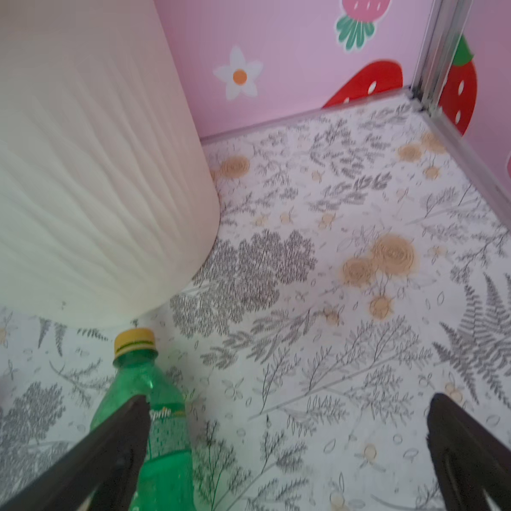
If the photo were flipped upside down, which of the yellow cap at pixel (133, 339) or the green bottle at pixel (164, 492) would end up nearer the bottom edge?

the yellow cap

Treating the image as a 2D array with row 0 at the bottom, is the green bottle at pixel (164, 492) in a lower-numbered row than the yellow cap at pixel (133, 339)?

yes

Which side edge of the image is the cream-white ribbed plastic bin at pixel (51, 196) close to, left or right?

left

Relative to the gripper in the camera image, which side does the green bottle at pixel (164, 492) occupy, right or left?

left

